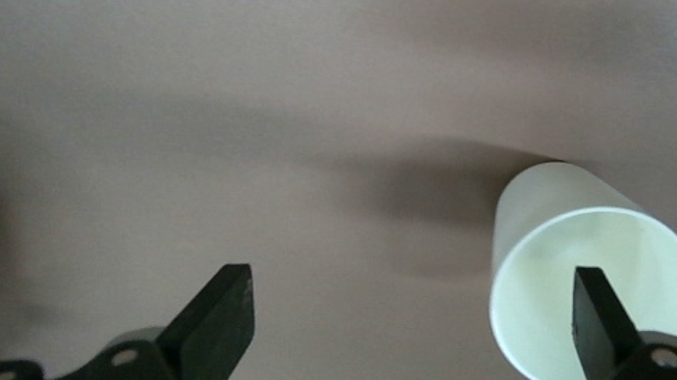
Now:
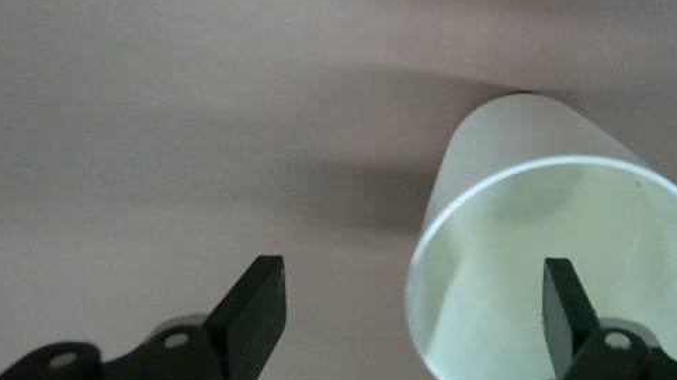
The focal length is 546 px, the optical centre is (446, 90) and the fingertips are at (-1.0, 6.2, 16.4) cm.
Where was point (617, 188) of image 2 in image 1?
[627, 234]
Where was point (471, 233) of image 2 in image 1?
[517, 269]
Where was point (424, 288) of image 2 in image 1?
[498, 311]
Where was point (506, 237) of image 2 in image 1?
[542, 269]
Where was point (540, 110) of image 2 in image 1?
[566, 173]
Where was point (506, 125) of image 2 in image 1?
[544, 186]
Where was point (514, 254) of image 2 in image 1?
[549, 282]
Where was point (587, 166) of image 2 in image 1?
[606, 214]
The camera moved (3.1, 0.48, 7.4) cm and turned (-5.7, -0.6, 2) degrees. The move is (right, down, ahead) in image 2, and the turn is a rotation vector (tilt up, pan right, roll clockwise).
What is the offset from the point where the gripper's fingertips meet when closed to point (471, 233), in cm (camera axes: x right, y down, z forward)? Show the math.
In image 1: (517, 269)
Lens distortion: small
Without the rotation = (517, 269) rotated by (5.7, 0.6, -2) degrees = (526, 208)
Parallax in x = 526 − 471 = 55 px
Pixels from centre = 526 − 446 = 80 px
Depth = (focal length × move right − pixels from centre × move ahead) / parallax = (546 × 3.1 − 80 × 7.4) / 55 = (1692.6 − 592) / 55 = 1100.6 / 55 = 20.0 cm
Right of the camera = (x − centre x) × depth / focal length = (471 − 446) × 20.0 / 546 = 0.9 cm
Down from the camera = (y − centre y) × depth / focal length = (233 − 90) × 20.0 / 546 = 5.2 cm
Offset = (right, down, depth) − fingertips = (0.9, 5.2, 20.0) − (-1.0, 6.2, 16.4) = (1.9, -1.0, 3.6) cm
Between the fingers? no
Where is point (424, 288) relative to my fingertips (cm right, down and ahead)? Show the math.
In image 1: (498, 311)
Lens distortion: small
Without the rotation = (498, 311) rotated by (5.7, 0.6, -2) degrees = (508, 248)
Parallax in x = 508 − 424 = 84 px
Pixels from centre = 508 − 446 = 62 px
Depth = (focal length × move right − pixels from centre × move ahead) / parallax = (546 × 3.1 − 62 × 7.4) / 84 = (1692.6 − 458.8) / 84 = 1233.8 / 84 = 14.7 cm
Right of the camera = (x − centre x) × depth / focal length = (424 − 446) × 14.7 / 546 = -0.6 cm
Down from the camera = (y − centre y) × depth / focal length = (288 − 90) × 14.7 / 546 = 5.3 cm
Offset = (right, down, depth) − fingertips = (-0.6, 5.3, 14.7) − (-1.0, 6.2, 16.4) = (0.4, -0.9, -1.7) cm
Between the fingers? maybe
